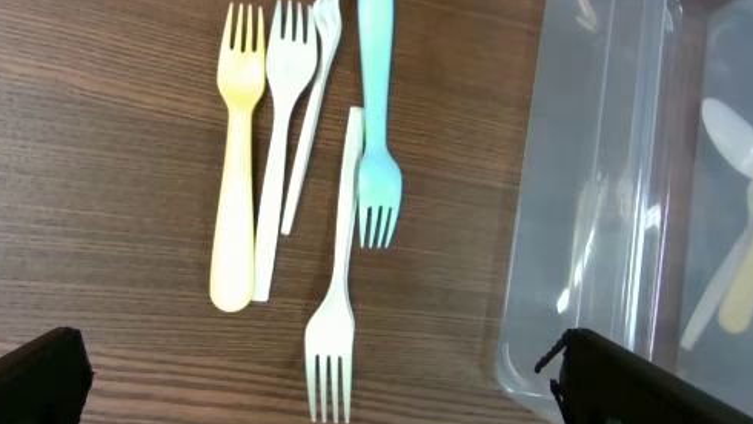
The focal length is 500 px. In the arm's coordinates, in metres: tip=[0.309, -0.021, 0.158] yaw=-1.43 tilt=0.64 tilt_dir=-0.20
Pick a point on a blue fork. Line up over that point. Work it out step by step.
Blue fork: at (378, 182)
Where the gripper would land: (245, 284)
Offset right in the picture ≈ 0.070 m
Offset up in the picture ≈ 0.055 m
Picture right, in the arm's axes = (cos(yaw), sin(yaw)) = (cos(-1.43), sin(-1.43)) = (0.140, -0.990)
Picture up, in the arm's axes = (-sin(yaw), cos(yaw)) = (0.990, 0.140)
Move = offset right * picture right + offset up * picture up = 0.070 * (0.140, -0.990) + 0.055 * (0.990, 0.140) = (0.064, -0.062) m
Goal = tip + move = (0.309, -0.021) + (0.064, -0.062) = (0.373, -0.083) m
Length of the move = sqrt(0.064^2 + (-0.062)^2) = 0.089 m
Lined up to begin with (within 0.02 m)? 0.089 >= 0.02, so no
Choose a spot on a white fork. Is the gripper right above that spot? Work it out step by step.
White fork: at (331, 323)
Where the gripper would land: (245, 284)
Offset right in the picture ≈ 0.046 m
Offset up in the picture ≈ -0.021 m
Picture right, in the arm's axes = (cos(yaw), sin(yaw)) = (cos(-1.43), sin(-1.43)) = (0.140, -0.990)
Picture up, in the arm's axes = (-sin(yaw), cos(yaw)) = (0.990, 0.140)
Move = offset right * picture right + offset up * picture up = 0.046 * (0.140, -0.990) + (-0.021) * (0.990, 0.140) = (-0.014, -0.048) m
Goal = tip + move = (0.309, -0.021) + (-0.014, -0.048) = (0.295, -0.069) m
Length of the move = sqrt((-0.014)^2 + (-0.048)^2) = 0.050 m
Lined up (within 0.02 m)? 0.050 >= 0.02, so no
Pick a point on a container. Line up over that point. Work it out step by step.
Container: at (680, 28)
Where the gripper would land: (245, 284)
Offset right in the picture ≈ 0.307 m
Offset up in the picture ≈ 0.178 m
Picture right, in the arm's axes = (cos(yaw), sin(yaw)) = (cos(-1.43), sin(-1.43)) = (0.140, -0.990)
Picture up, in the arm's axes = (-sin(yaw), cos(yaw)) = (0.990, 0.140)
Move = offset right * picture right + offset up * picture up = 0.307 * (0.140, -0.990) + 0.178 * (0.990, 0.140) = (0.219, -0.279) m
Goal = tip + move = (0.309, -0.021) + (0.219, -0.279) = (0.528, -0.300) m
Length of the move = sqrt(0.219^2 + (-0.279)^2) = 0.355 m
Lined up to begin with (within 0.02 m)? 0.355 >= 0.02, so no
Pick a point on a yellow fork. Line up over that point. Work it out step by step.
Yellow fork: at (242, 53)
Where the gripper would land: (245, 284)
Offset right in the picture ≈ -0.005 m
Offset up in the picture ≈ 0.123 m
Picture right, in the arm's axes = (cos(yaw), sin(yaw)) = (cos(-1.43), sin(-1.43)) = (0.140, -0.990)
Picture up, in the arm's axes = (-sin(yaw), cos(yaw)) = (0.990, 0.140)
Move = offset right * picture right + offset up * picture up = -0.005 * (0.140, -0.990) + 0.123 * (0.990, 0.140) = (0.121, 0.022) m
Goal = tip + move = (0.309, -0.021) + (0.121, 0.022) = (0.430, 0.001) m
Length of the move = sqrt(0.121^2 + 0.022^2) = 0.123 m
Lined up to begin with (within 0.02 m)? 0.123 >= 0.02, so no
